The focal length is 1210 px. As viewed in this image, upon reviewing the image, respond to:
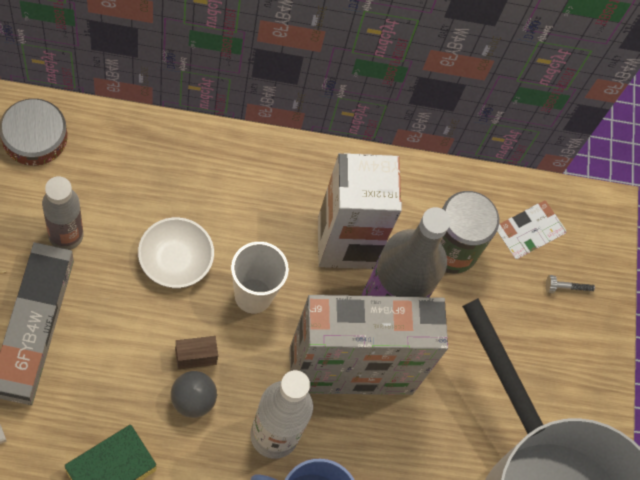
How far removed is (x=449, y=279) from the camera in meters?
1.597

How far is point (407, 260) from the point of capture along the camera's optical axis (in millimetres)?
1358

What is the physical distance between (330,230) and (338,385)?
19.0cm

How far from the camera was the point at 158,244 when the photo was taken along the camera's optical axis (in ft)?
5.109

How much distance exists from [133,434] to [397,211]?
0.408 metres

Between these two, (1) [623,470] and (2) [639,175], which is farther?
(2) [639,175]

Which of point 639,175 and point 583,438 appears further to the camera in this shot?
point 639,175

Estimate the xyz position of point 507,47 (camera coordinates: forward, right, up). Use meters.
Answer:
(1.788, 0.277, 0.284)

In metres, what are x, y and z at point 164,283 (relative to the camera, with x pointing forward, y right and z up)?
(1.519, -0.195, -0.055)

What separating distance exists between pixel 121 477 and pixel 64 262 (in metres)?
0.276

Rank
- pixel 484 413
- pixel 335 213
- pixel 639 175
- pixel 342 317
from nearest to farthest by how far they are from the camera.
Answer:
pixel 342 317 → pixel 335 213 → pixel 484 413 → pixel 639 175

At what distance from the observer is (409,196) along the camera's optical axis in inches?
64.39

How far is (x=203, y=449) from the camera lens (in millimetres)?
1470

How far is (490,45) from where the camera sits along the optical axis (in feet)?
5.868

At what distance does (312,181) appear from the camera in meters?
1.625

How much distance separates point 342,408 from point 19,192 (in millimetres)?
500

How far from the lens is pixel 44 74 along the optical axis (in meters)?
2.027
